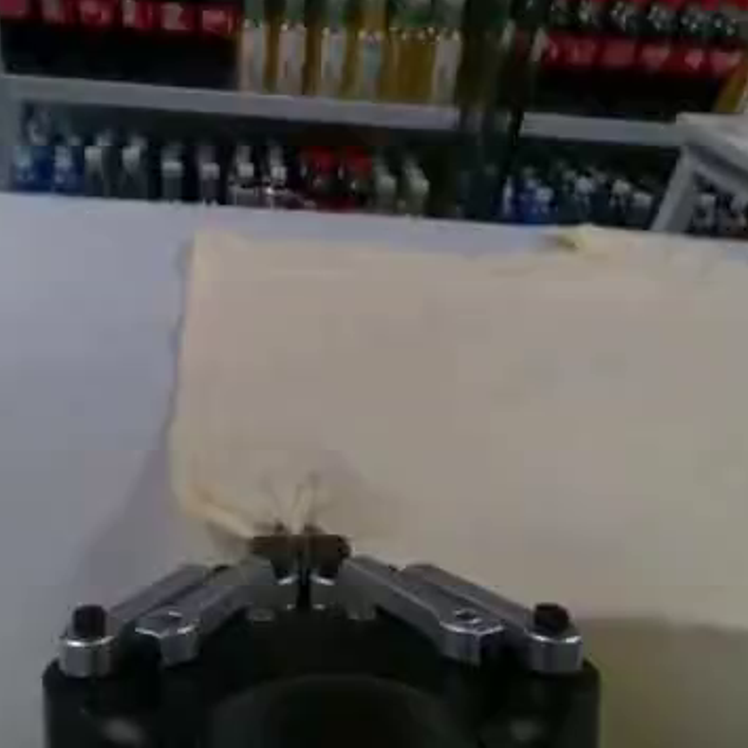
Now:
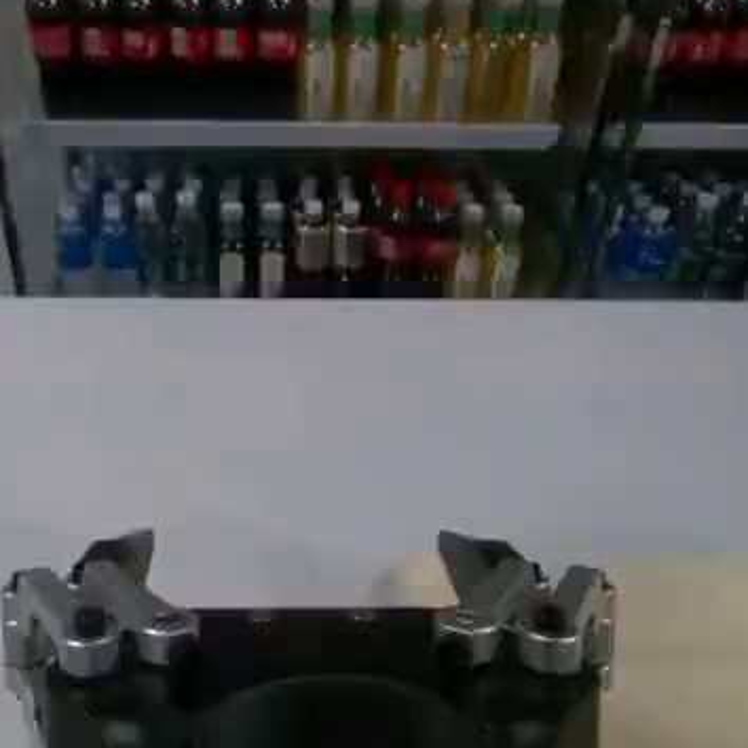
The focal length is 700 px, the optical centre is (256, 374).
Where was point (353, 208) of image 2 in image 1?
[281, 173]
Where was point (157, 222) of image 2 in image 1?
[103, 175]
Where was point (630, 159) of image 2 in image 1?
[516, 144]
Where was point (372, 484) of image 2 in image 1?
[235, 308]
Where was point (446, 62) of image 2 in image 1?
[364, 47]
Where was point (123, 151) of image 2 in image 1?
[76, 109]
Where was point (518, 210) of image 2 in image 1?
[425, 183]
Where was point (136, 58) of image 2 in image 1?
[89, 23]
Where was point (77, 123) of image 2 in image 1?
[34, 79]
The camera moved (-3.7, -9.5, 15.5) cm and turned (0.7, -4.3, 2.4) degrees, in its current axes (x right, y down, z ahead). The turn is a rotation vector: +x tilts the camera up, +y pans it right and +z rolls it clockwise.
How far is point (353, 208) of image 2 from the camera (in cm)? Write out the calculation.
Same point in image 1: (281, 173)
Lens distortion: small
Corrected for the turn = (281, 173) rotated by (-0.7, 4.3, -2.4) degrees = (325, 179)
Disparity in y = 179 - 208 = -29 px
Pixels from centre = 179 - 374 = -195 px
Depth = (focal length × move down - pixels from centre × move ahead) / disparity = (700 × (-9.5) - (-195) × 15.5) / (-29) = (-6650 - (-3022.5)) / (-29) = -3627.5 / (-29) = 125.1 cm
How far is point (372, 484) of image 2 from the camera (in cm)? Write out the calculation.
Same point in image 1: (235, 308)
Lens distortion: small
Corrected for the turn = (235, 308) rotated by (-0.7, 4.3, -2.4) degrees = (285, 316)
Disparity in y = 316 - 484 = -168 px
Pixels from centre = 316 - 374 = -58 px
Depth = (focal length × move down - pixels from centre × move ahead) / disparity = (700 × (-9.5) - (-58) × 15.5) / (-168) = (-6650 - (-899)) / (-168) = -5751 / (-168) = 34.2 cm
